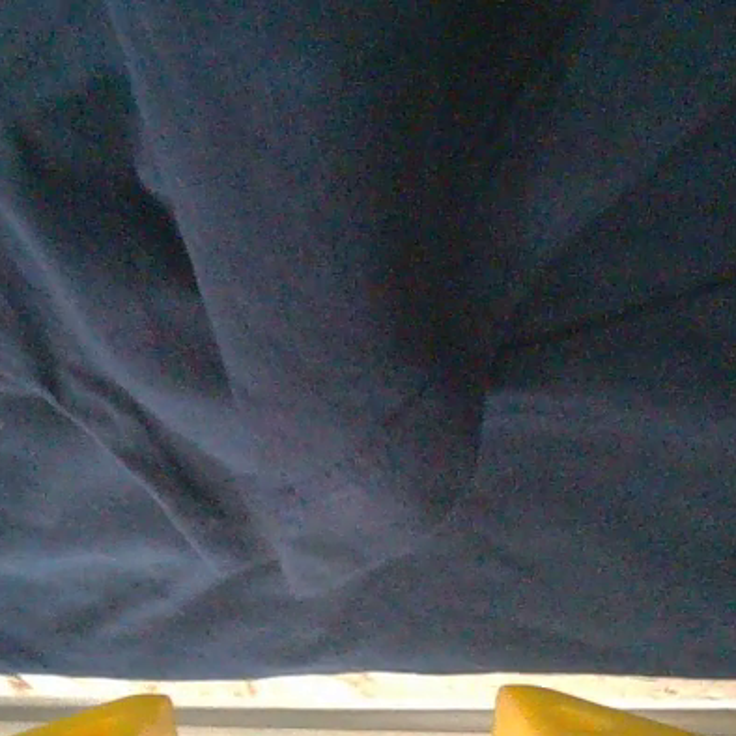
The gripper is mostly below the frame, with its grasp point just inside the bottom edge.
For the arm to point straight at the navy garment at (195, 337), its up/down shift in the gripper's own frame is twenty-eight millimetres up.
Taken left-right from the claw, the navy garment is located twenty-eight millimetres left.
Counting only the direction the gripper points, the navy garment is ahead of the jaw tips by seventy-eight millimetres.
